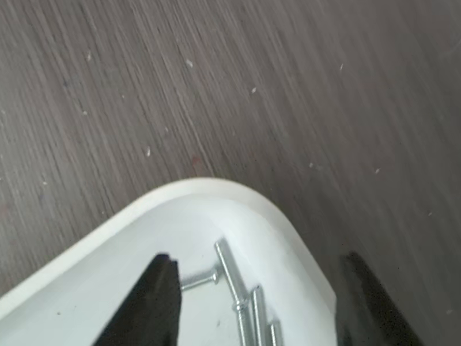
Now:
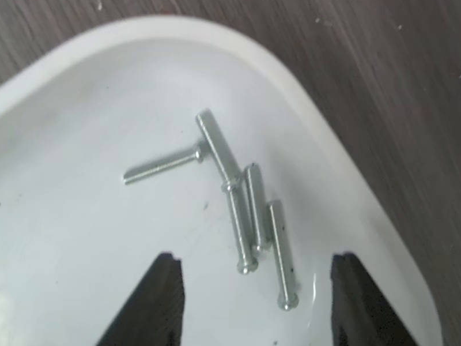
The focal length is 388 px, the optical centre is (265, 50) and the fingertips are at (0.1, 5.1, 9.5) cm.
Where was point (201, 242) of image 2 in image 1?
out of view
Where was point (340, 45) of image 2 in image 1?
[329, 186]
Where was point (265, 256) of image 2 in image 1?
out of view
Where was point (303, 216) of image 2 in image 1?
[298, 336]
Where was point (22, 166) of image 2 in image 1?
[80, 281]
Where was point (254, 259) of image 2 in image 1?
out of view
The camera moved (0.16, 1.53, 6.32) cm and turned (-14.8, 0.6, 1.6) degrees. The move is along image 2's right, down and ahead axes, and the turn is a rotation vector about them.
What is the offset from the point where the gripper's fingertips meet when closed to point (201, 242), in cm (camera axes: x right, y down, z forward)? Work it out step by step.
In image 1: out of view, so can't triangulate
Depth by eye ≈ 16.6 cm
Right of the camera ≈ -2.8 cm
Down from the camera ≈ 7.7 cm
Offset = (right, down, depth) − fingertips = (-2.8, 7.7, 16.6) − (0.1, 5.1, 9.5) = (-2.9, 2.6, 7.1) cm
If I closed now, would that point be between the fingertips? no
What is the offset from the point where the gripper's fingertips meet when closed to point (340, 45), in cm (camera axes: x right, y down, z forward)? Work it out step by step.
In image 1: (329, 186)
Lens distortion: small, but non-square pixels can throw off triangulation
Depth by eye ≈ 19.0 cm
Right of the camera = (x − centre x) × depth / focal length = (340 − 265) × 19.0 / 388 = 3.7 cm
Down from the camera = (y − centre y) × depth / focal length = (45 − 50) × 19.0 / 388 = -0.2 cm
Offset = (right, down, depth) − fingertips = (3.7, -0.2, 19.0) − (0.1, 5.1, 9.5) = (3.6, -5.3, 9.5) cm
If I closed now, would that point be between the fingertips? no
